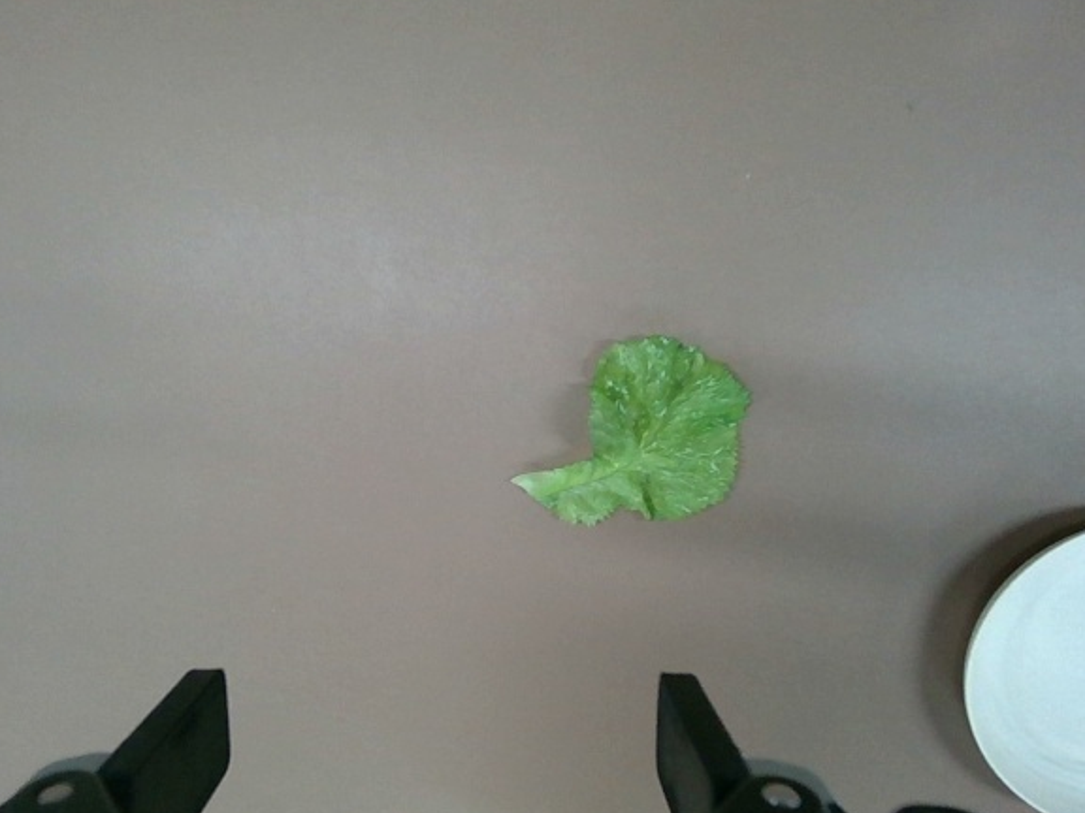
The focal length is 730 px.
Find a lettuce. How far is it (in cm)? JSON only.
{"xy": [654, 430], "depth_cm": 51.0}
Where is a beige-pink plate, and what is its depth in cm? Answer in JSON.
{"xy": [1038, 702], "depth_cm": 50.4}
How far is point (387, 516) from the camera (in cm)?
55.4
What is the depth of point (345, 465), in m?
0.552
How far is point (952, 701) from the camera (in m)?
0.522
